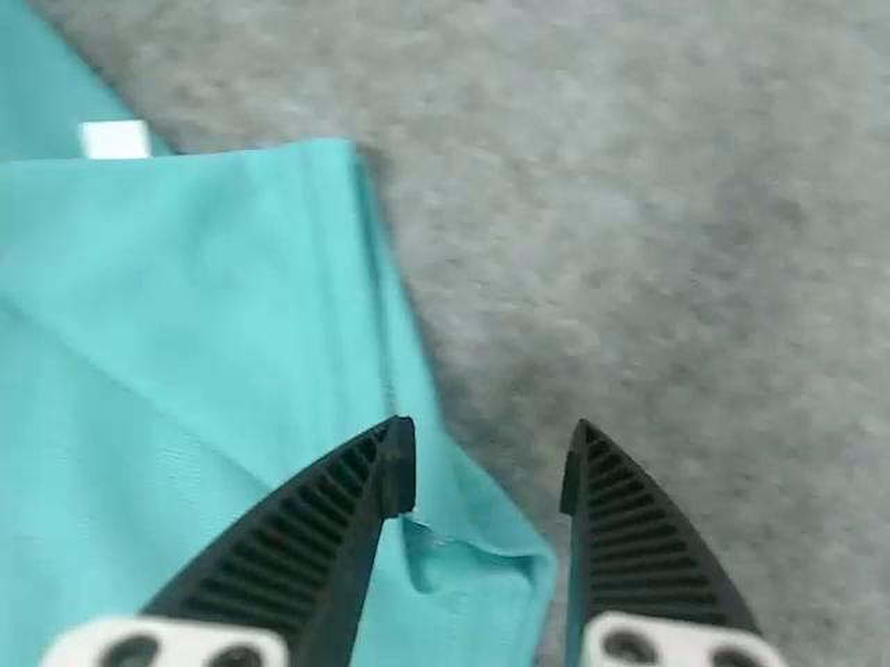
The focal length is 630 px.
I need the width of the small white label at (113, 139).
roughly 0.010 metres
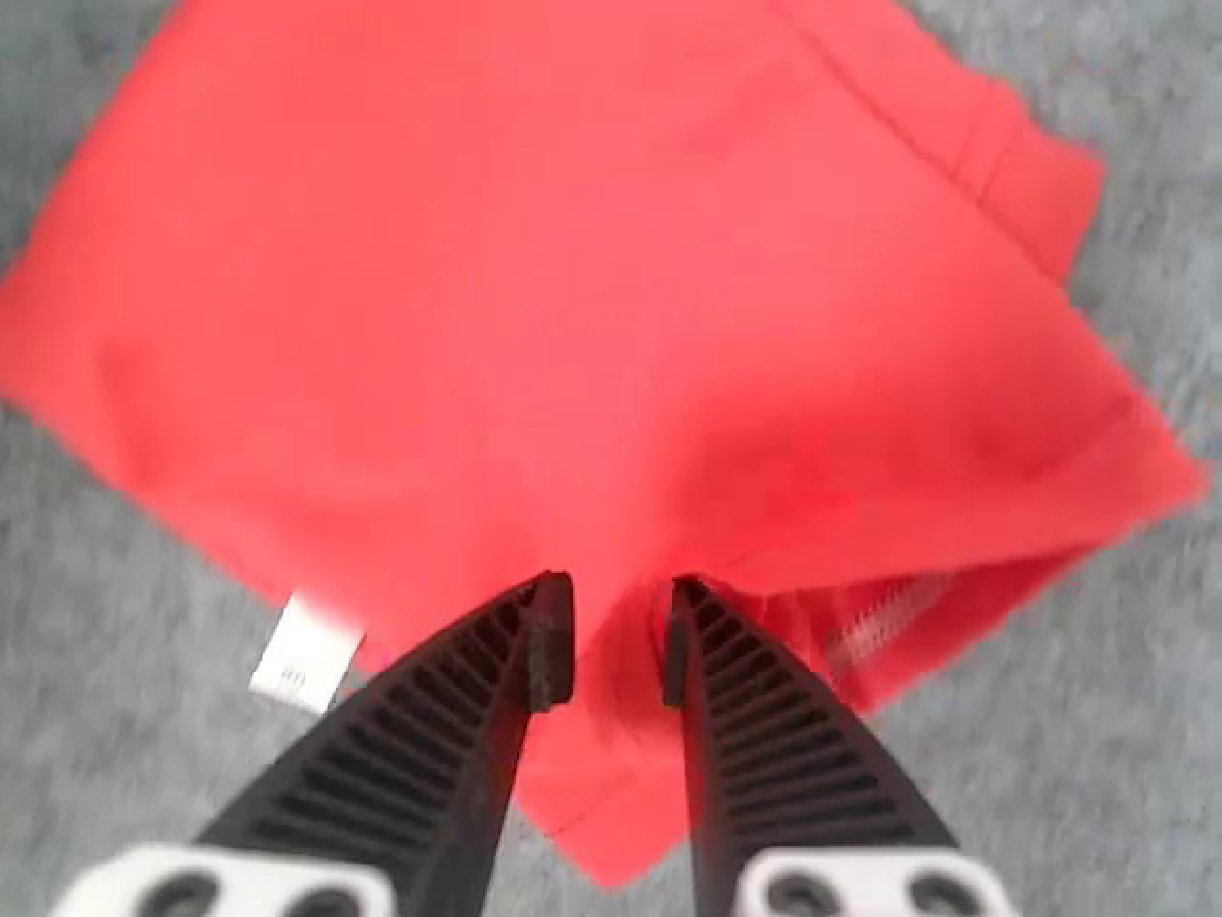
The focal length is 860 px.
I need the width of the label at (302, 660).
roughly 0.017 metres
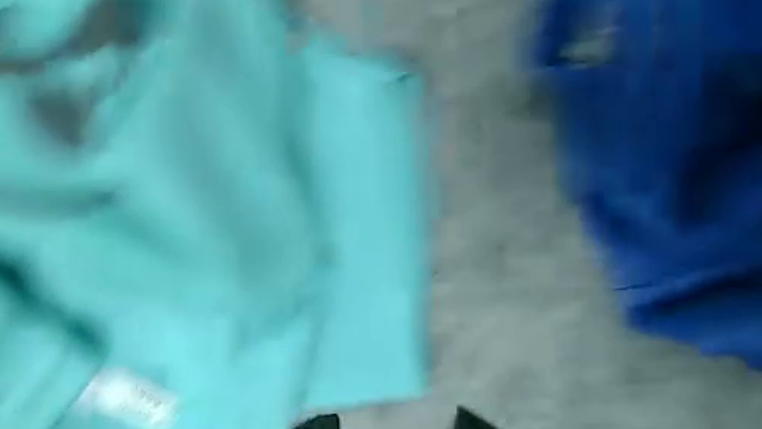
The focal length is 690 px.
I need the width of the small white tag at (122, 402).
roughly 0.016 metres
